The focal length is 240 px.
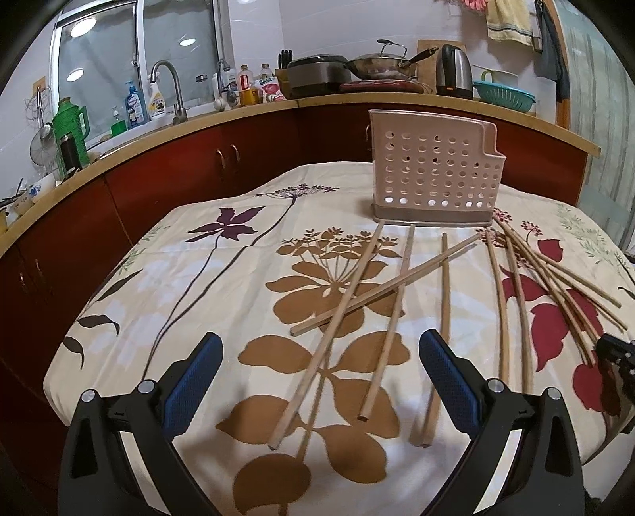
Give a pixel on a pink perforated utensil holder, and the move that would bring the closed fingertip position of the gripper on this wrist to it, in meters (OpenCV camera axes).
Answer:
(431, 175), offset (0.135, -0.145, 0.126)

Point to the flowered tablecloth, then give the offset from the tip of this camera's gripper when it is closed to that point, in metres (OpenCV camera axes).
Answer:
(167,254), offset (-0.227, -0.053, 0.182)

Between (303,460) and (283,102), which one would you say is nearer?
(303,460)

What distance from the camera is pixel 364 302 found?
206mm

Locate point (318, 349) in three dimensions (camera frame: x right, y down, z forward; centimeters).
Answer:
(-0.1, 6.2, 17.6)

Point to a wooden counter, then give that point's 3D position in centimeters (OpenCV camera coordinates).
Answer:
(199, 123), at (-36.4, -43.4, 57.7)

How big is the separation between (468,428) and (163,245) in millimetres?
426

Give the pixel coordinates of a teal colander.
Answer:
(504, 95)

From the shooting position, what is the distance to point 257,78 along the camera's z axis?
0.981 m

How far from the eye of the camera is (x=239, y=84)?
96.9cm

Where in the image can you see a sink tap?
[178, 99]

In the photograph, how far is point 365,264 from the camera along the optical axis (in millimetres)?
249

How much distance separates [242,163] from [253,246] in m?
0.608

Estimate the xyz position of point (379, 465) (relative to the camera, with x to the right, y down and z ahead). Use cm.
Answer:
(3.6, 11.7, 10.5)

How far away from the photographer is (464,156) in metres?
0.232

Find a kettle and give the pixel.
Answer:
[455,72]

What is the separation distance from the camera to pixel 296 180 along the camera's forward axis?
54.4 cm

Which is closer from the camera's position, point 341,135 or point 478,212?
point 478,212

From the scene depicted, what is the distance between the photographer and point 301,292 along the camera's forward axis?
227 millimetres

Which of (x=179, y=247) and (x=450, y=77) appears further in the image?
(x=450, y=77)

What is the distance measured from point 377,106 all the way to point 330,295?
0.758m

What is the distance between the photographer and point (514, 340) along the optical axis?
0.149 meters

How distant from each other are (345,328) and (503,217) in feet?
1.070
